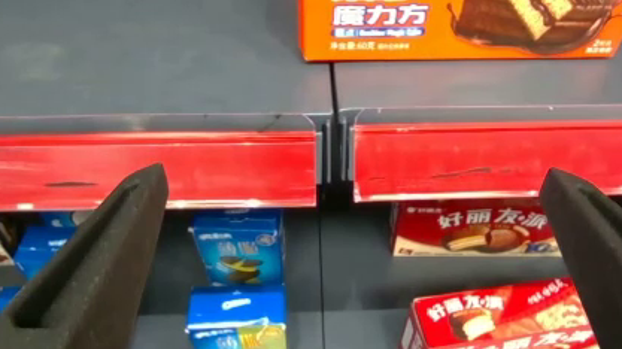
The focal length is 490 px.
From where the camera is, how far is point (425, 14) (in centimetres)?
25.7

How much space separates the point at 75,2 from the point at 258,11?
12.2 centimetres

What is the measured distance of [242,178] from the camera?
0.26 metres

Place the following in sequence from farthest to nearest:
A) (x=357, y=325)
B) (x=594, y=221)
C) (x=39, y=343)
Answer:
(x=357, y=325)
(x=594, y=221)
(x=39, y=343)

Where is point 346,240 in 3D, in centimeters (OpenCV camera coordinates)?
(5.0, 9.3, 67.9)

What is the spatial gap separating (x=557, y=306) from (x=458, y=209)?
0.507 feet

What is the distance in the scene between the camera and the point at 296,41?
296 mm

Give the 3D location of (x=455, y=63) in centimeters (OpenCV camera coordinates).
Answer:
(8.2, -6.3, 27.8)

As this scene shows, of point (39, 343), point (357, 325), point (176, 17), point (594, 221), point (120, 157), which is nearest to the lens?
point (39, 343)

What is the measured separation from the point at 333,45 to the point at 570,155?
0.457 ft

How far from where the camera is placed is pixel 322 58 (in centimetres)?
27.5

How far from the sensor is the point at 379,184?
10.23 inches

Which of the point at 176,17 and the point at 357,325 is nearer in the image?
the point at 176,17

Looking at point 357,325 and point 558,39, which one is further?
point 357,325

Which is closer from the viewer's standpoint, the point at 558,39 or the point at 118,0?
the point at 558,39

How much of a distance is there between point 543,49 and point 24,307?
27.9 cm

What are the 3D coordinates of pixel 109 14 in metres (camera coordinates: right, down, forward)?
(-0.129, -0.102, 0.319)

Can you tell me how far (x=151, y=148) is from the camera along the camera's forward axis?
0.819 ft

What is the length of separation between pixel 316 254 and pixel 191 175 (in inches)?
17.05

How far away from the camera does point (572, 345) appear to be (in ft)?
1.69

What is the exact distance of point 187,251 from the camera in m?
0.67

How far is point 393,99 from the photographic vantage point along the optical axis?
25.8cm

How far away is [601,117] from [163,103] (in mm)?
231
